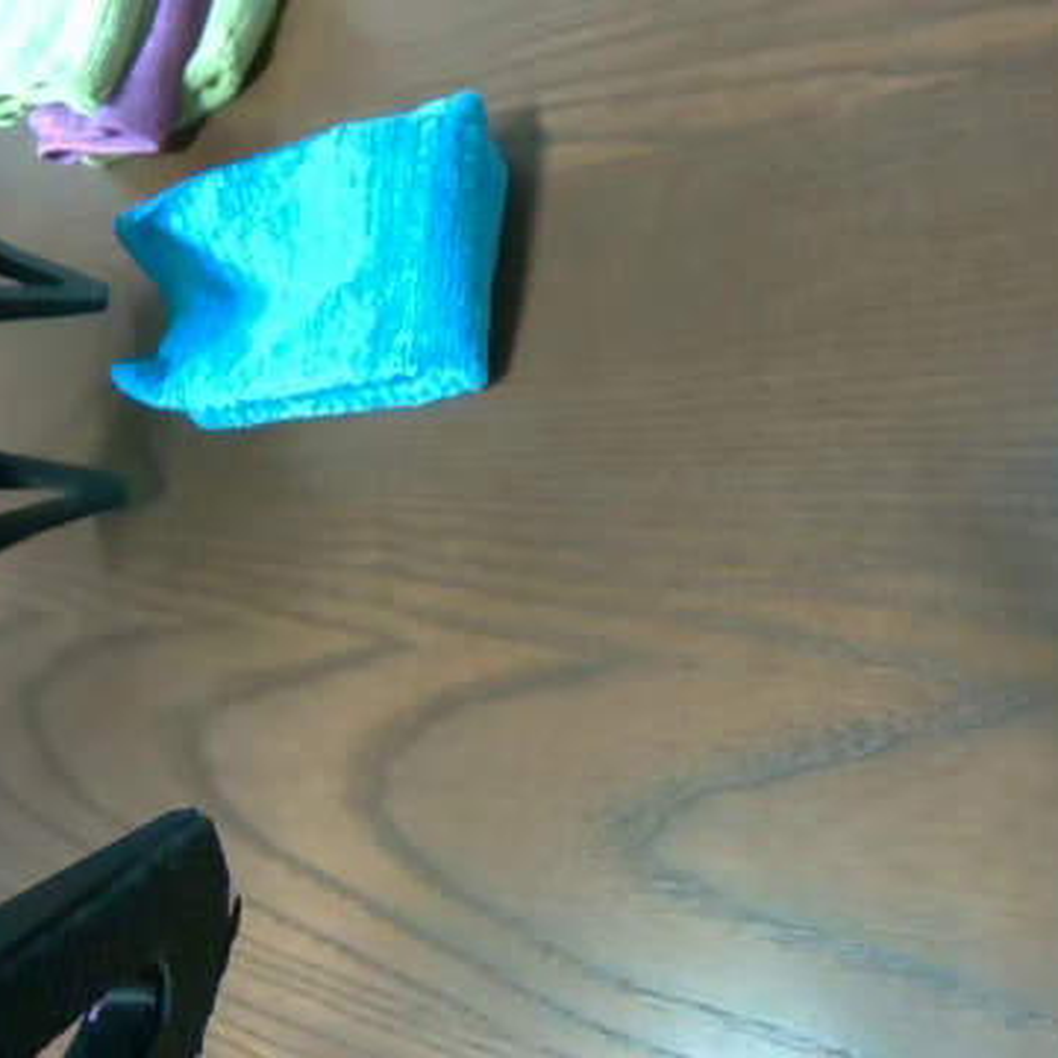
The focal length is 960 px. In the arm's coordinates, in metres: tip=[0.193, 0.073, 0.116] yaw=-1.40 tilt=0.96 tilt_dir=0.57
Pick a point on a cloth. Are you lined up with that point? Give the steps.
Cloth: at (312, 251)
Where the gripper would land if it went straight down: (962, 917)
Offset right in the picture ≈ -0.195 m
Offset up in the picture ≈ 0.221 m
Picture right, in the arm's axes = (cos(yaw), sin(yaw)) = (cos(-1.40), sin(-1.40)) = (0.170, -0.985)
Picture up, in the arm's axes = (-sin(yaw), cos(yaw)) = (0.985, 0.170)
Move = offset right × picture right + offset up × picture up = -0.195 × (0.170, -0.985) + 0.221 × (0.985, 0.170) = (0.185, 0.230) m
New position = tip + move = (0.193, 0.073) + (0.185, 0.230) = (0.378, 0.303) m
Length of the move = √(0.185² + 0.230²) = 0.295 m
Lined up (within 0.02 m)? 0.295 ≥ 0.02, so no
